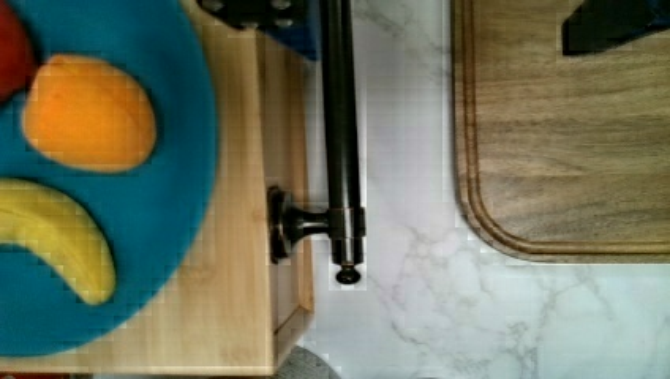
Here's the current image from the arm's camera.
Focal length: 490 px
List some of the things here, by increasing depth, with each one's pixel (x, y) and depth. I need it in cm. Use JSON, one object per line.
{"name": "orange fruit", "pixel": [81, 112], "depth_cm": 22.5}
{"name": "yellow banana", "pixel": [41, 220], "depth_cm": 25.5}
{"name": "red apple", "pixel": [18, 63], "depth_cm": 25.6}
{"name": "blue plate", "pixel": [150, 215], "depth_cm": 27.3}
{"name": "wooden drawer cabinet", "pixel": [228, 310], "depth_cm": 27.5}
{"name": "wooden cutting board", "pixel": [560, 158], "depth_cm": 35.9}

